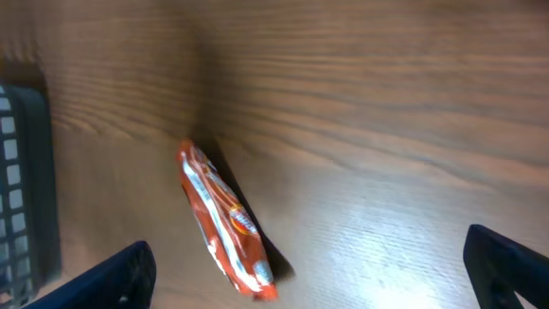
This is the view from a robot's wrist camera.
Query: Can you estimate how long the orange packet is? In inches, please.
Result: 6.7 inches
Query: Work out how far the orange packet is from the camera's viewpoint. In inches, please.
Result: 11.3 inches
